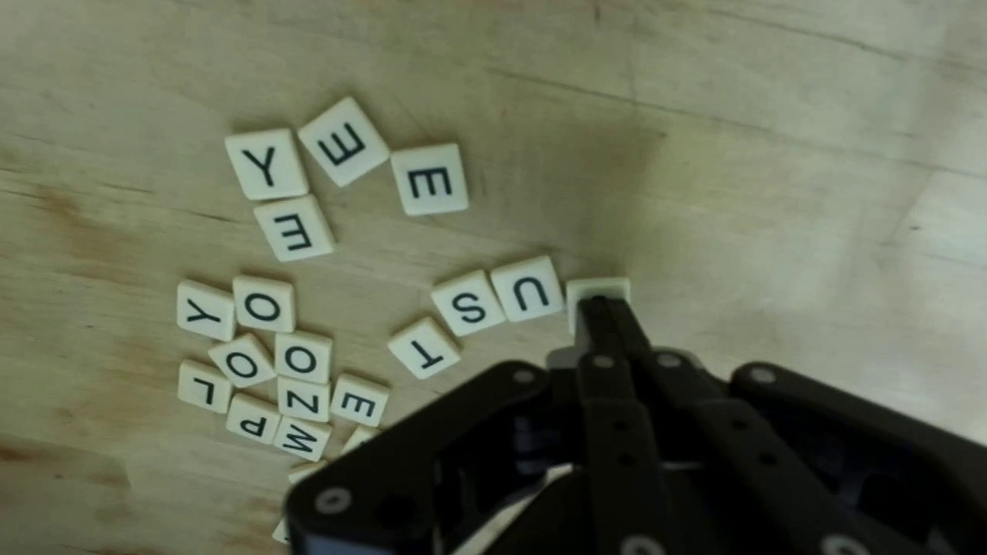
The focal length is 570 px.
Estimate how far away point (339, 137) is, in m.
0.151
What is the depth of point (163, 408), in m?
0.221
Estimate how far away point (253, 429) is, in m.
0.216
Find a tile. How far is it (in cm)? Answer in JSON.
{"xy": [344, 143], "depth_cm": 15.2}
